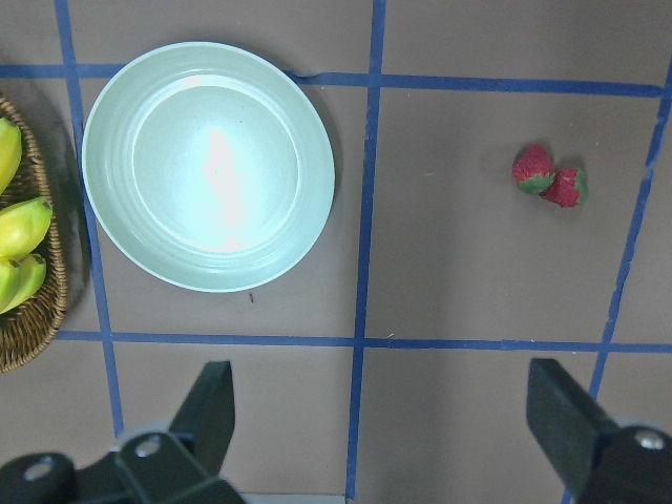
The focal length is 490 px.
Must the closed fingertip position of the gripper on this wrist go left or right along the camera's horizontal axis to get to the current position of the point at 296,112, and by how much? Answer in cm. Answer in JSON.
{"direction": "left", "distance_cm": 4.8}

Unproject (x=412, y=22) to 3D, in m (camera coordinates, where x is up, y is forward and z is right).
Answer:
(0.174, 0.374, 0.051)

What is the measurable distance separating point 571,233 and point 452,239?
10.7 cm

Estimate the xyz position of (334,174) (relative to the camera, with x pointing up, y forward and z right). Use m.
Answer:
(0.060, 0.392, -0.008)

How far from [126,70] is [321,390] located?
0.329m

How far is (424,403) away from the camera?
495 millimetres

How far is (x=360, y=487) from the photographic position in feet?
1.745

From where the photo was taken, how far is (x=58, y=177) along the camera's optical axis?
0.410 metres

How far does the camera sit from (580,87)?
393 mm

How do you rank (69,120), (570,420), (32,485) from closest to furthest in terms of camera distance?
1. (32,485)
2. (570,420)
3. (69,120)

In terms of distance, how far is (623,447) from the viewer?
0.320ft

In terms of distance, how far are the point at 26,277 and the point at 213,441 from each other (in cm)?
33.7

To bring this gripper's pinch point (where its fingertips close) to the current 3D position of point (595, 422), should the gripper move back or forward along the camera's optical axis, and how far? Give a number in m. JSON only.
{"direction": "back", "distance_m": 0.051}

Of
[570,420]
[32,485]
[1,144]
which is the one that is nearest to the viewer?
[32,485]

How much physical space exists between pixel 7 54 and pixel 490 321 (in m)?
0.463

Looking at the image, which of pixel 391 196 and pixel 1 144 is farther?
pixel 391 196

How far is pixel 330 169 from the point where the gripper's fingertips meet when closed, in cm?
25.5

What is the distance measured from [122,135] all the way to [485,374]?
0.392 meters

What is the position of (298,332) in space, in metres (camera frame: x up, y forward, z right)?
(-0.077, 0.464, -0.043)

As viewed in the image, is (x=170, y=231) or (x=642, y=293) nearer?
(x=170, y=231)

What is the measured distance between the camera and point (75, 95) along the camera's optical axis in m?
0.387

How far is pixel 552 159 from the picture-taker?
1.354ft

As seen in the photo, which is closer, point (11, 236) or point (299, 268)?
point (11, 236)

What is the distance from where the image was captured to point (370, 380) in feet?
1.589

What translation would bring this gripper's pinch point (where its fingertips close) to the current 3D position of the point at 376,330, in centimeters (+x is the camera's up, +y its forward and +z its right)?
(-3.7, 30.6, 1.9)

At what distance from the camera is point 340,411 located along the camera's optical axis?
49.7 cm

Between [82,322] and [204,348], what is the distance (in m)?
0.114
